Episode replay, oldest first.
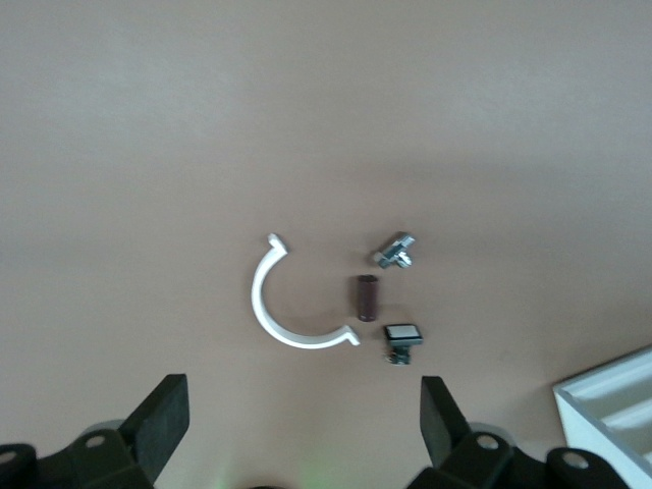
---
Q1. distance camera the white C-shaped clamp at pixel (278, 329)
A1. 57 cm

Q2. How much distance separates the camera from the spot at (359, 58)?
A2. 48 cm

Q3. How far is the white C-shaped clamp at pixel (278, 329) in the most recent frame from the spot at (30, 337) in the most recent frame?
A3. 35 cm

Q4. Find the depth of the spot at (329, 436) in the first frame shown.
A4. 64 cm

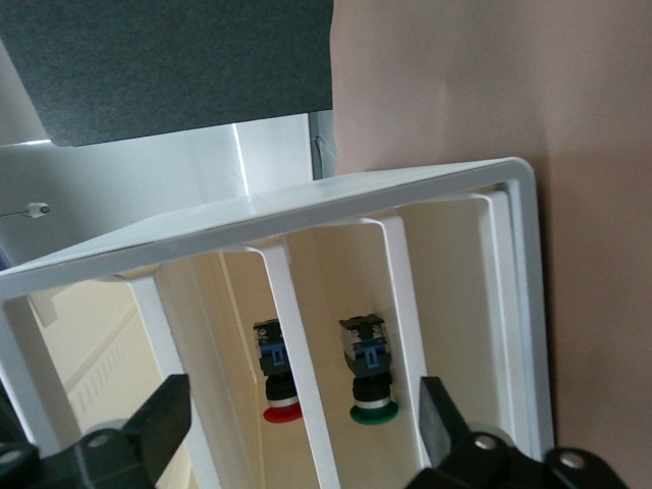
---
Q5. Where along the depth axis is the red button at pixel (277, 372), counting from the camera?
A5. 31 cm

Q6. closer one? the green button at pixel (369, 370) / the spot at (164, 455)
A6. the spot at (164, 455)

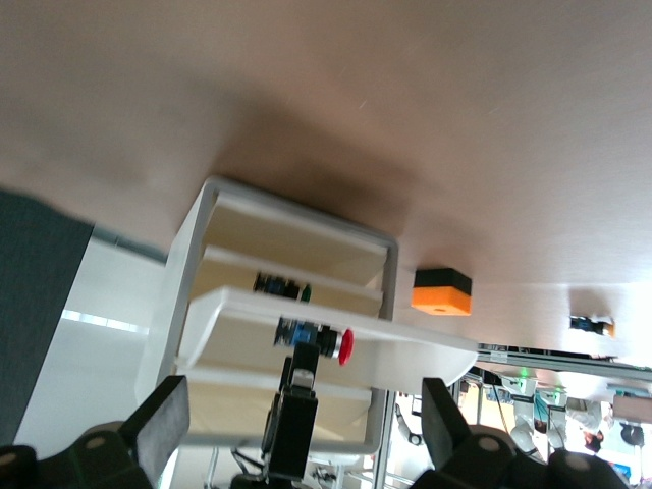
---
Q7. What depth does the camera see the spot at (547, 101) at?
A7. 27 cm

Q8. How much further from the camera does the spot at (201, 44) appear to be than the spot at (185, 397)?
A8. 13 cm

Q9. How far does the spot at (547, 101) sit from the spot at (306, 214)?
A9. 30 cm

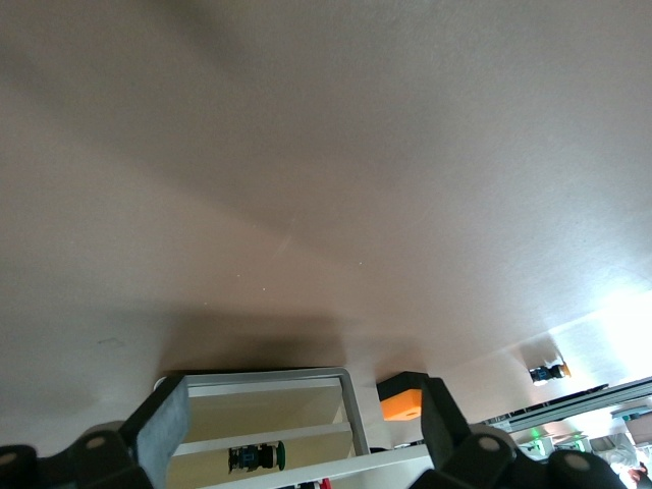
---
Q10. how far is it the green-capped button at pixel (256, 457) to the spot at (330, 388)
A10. 14 cm

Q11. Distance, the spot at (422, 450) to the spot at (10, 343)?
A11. 46 cm

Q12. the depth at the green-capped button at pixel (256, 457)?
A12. 55 cm

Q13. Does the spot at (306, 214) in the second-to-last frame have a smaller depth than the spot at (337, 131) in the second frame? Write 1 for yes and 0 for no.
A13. 1

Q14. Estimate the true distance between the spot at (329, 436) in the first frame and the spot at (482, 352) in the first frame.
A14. 28 cm

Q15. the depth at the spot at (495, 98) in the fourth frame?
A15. 25 cm

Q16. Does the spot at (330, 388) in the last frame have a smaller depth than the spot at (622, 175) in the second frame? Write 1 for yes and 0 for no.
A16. 0

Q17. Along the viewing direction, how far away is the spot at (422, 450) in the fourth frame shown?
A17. 47 cm

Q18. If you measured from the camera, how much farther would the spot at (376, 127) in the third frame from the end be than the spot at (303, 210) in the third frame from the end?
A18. 27 cm

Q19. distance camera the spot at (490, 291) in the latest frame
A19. 49 cm

